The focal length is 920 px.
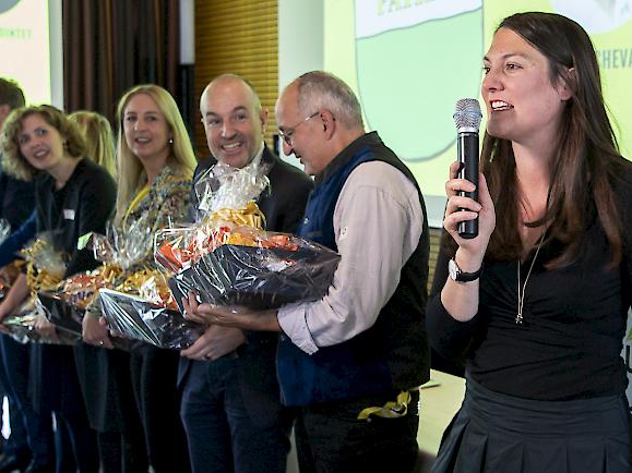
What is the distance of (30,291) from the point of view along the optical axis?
12.5ft

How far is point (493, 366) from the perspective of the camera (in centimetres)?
161

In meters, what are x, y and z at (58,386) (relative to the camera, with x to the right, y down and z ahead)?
(-1.02, 0.60, 3.65)

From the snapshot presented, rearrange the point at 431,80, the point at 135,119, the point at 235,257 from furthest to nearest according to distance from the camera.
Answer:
the point at 431,80 → the point at 135,119 → the point at 235,257

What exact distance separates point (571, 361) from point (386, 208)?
0.68m

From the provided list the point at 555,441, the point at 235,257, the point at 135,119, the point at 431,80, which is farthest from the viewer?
the point at 431,80

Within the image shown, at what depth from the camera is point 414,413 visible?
230 cm

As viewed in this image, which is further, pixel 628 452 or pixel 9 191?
pixel 9 191

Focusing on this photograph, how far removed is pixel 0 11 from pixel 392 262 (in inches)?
188

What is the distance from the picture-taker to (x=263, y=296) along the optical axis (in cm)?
217

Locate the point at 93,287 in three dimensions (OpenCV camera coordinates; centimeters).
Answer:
(-71, 16, 293)

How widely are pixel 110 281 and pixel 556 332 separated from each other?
1.68 metres

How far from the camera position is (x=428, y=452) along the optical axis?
2.50 metres

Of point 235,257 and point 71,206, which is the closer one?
point 235,257

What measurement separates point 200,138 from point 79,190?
328 cm

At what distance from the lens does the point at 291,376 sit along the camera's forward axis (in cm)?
223

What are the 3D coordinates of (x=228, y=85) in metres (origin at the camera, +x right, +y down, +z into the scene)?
(-0.27, -0.46, 2.80)

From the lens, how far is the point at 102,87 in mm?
6411

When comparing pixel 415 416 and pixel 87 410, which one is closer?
pixel 415 416

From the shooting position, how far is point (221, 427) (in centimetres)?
272

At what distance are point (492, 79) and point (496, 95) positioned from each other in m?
0.03

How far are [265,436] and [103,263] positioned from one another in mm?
883

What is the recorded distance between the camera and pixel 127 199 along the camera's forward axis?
10.4 feet
